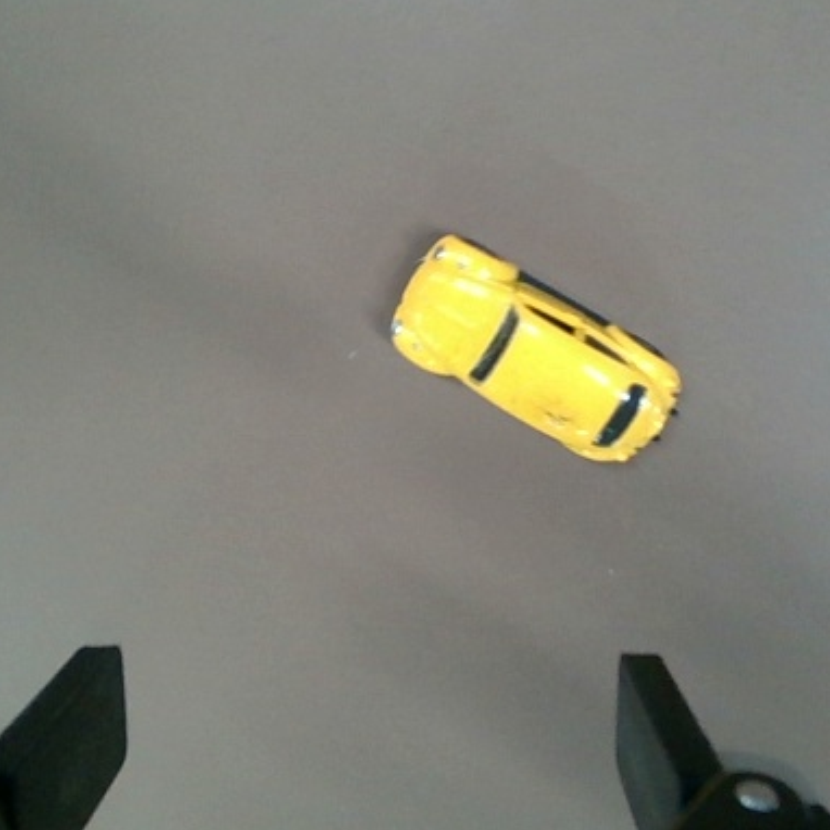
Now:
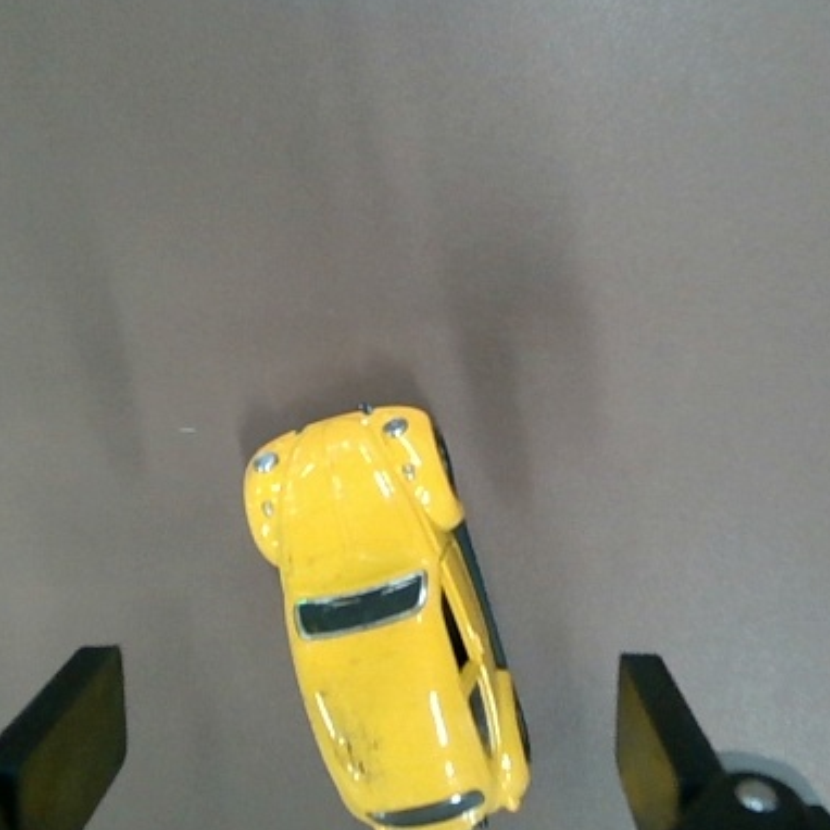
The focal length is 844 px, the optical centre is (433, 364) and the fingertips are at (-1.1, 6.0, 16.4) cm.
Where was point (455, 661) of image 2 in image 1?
[566, 333]
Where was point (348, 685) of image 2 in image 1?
[521, 382]
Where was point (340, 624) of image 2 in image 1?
[492, 363]
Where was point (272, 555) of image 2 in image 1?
[436, 366]
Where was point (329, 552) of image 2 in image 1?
[459, 337]
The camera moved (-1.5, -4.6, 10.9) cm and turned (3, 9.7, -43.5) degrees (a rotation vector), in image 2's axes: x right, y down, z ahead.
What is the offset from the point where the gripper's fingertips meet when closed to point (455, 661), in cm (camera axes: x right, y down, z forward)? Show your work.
Same point in image 1: (566, 333)
Lens distortion: small
Corrected for the turn = (566, 333) rotated by (-3, -9.7, 43.5) degrees = (404, 421)
Parallax in y = 421 - 661 = -240 px
Pixels from centre = 421 - 364 = 57 px
Depth = (focal length · move down - pixels from centre · move ahead) / parallax = (844 · (-4.6) - 57 · 10.9) / (-240) = (-3882.4 - 621.3) / (-240) = -4503.7 / (-240) = 18.8 cm
Right of the camera = (x - centre x) · depth / focal length = (455 - 433) · 18.8 / 844 = 0.5 cm
Down from the camera = (y - centre y) · depth / focal length = (661 - 364) · 18.8 / 844 = 6.6 cm
Offset = (right, down, depth) - fingertips = (0.5, 6.6, 18.8) - (-1.1, 6.0, 16.4) = (1.6, 0.6, 2.4) cm
Between the fingers? no
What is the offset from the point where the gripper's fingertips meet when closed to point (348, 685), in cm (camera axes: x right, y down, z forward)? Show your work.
Same point in image 1: (521, 382)
Lens distortion: small
Corrected for the turn = (521, 382) rotated by (-3, -9.7, 43.5) degrees = (338, 426)
Parallax in y = 426 - 685 = -259 px
Pixels from centre = 426 - 364 = 62 px
Depth = (focal length · move down - pixels from centre · move ahead) / parallax = (844 · (-4.6) - 62 · 10.9) / (-259) = (-3882.4 - 675.8) / (-259) = -4558.2 / (-259) = 17.6 cm
Right of the camera = (x - centre x) · depth / focal length = (348 - 433) · 17.6 / 844 = -1.8 cm
Down from the camera = (y - centre y) · depth / focal length = (685 - 364) · 17.6 / 844 = 6.7 cm
Offset = (right, down, depth) - fingertips = (-1.8, 6.7, 17.6) - (-1.1, 6.0, 16.4) = (-0.7, 0.7, 1.2) cm
Between the fingers? maybe
